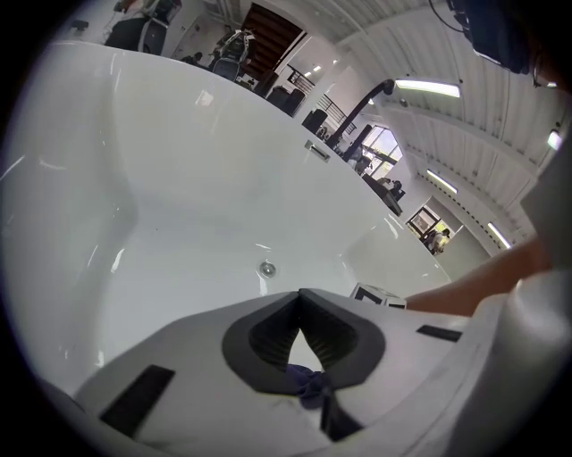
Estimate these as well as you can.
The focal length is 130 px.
* **the small round drain located at (266, 267) distance from lens:** 510 millimetres.
* **depth at the tub floor located at (201, 254):** 382 millimetres.
* **Euclidean distance the small round drain located at (266, 267) to the tub floor located at (201, 254):** 241 millimetres.
* **range pixel (384, 256) to pixel (375, 282):** 167 millimetres.
* **depth separation pixel (177, 155) to pixel (231, 260):** 161 millimetres.
* **depth of pixel (375, 282):** 704 millimetres.
* **distance from camera to pixel (374, 262):** 726 millimetres.
* **depth order pixel (279, 251) vs pixel (231, 290) - farther:** Pixel (279, 251).
